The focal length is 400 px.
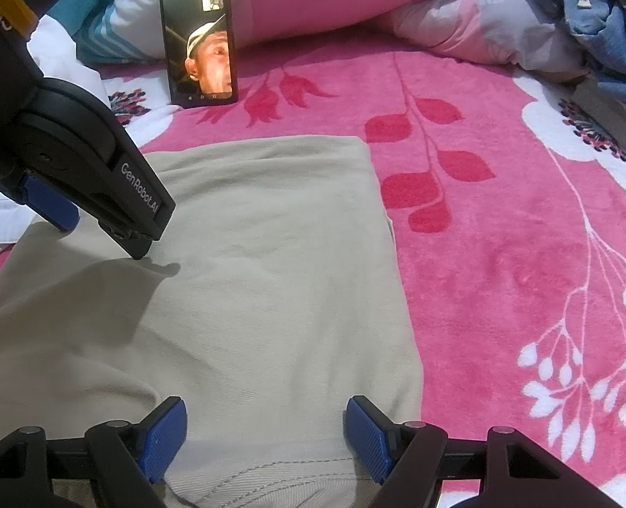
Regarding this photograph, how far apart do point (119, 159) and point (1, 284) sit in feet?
0.374

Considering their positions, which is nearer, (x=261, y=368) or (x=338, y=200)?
(x=261, y=368)

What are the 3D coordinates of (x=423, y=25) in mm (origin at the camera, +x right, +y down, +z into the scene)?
(144, -288, 428)

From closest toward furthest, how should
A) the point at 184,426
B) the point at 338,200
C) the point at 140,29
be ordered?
the point at 184,426
the point at 338,200
the point at 140,29

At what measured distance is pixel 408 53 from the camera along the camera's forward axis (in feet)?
1.484

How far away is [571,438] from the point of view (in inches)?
6.16

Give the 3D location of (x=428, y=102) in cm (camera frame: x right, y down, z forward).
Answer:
(11.9, -15.5, 37.5)

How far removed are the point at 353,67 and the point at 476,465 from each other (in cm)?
43.5

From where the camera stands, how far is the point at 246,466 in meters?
0.117

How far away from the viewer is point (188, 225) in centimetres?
21.7

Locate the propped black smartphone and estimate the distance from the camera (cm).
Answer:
(199,38), 35.5 cm

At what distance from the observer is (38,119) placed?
3.61 inches

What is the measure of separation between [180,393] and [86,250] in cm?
9.8

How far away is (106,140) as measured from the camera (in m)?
0.109

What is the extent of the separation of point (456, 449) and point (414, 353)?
9.1cm

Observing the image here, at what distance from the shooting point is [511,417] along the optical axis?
0.550 feet

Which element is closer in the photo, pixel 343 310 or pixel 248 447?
pixel 248 447

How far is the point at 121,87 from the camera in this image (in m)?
0.431
